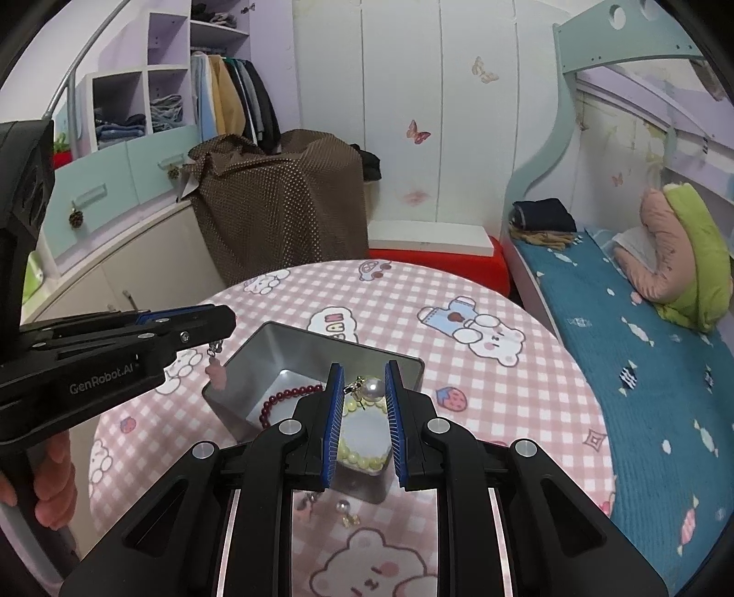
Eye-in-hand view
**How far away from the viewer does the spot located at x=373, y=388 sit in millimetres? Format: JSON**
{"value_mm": 127}

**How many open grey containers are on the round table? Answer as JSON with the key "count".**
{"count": 1}

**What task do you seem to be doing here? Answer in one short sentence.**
I seem to be moving pieces of beaded jewelry into or out of a metal tin.

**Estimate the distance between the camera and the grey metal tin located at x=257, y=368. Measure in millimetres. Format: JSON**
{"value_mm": 243}

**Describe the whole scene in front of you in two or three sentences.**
A table with a pink checked cloth covered in cartoon bears stands in a bedroom, with black grippers reaching over it toward some jewelry. Behind it are a chair draped in a brown dotted cloth, shelves of clothes and a pale wall with butterfly decorations. On the right is a bed with a teal patterned cover and pink and green bedding.

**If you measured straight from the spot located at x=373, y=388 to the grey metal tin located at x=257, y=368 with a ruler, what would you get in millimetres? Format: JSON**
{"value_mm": 155}

